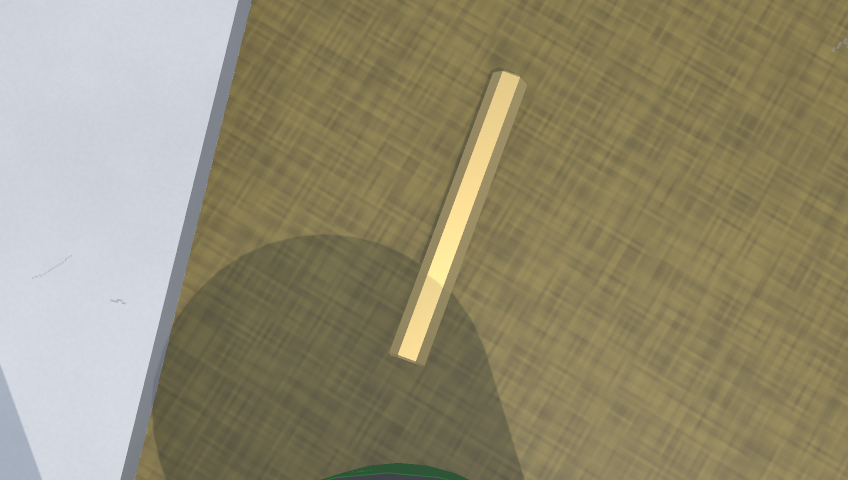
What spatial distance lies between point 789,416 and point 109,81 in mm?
155

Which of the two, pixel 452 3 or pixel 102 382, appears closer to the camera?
pixel 102 382

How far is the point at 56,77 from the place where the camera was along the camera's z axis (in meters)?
0.257

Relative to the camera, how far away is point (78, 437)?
0.804 feet

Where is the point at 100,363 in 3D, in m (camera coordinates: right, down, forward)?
(-0.063, 0.024, 0.247)

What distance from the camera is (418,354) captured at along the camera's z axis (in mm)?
255

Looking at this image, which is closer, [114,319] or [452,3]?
[114,319]

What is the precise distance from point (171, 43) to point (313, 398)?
7.8cm

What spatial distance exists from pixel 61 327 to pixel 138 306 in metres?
0.015

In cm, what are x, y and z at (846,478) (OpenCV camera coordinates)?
(8.6, 4.9, 25.8)

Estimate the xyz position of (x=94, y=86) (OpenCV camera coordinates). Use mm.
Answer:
(-67, -31, 256)

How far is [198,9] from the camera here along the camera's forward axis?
259mm

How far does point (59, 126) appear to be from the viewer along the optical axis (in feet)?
0.837

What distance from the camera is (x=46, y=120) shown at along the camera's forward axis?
0.255m

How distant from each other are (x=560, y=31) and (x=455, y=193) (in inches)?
1.73

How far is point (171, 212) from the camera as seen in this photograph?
25.2 cm

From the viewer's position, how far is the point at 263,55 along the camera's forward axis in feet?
0.891

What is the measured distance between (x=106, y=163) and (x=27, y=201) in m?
0.017

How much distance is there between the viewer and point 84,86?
0.841 ft

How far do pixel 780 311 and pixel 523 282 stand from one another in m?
0.054
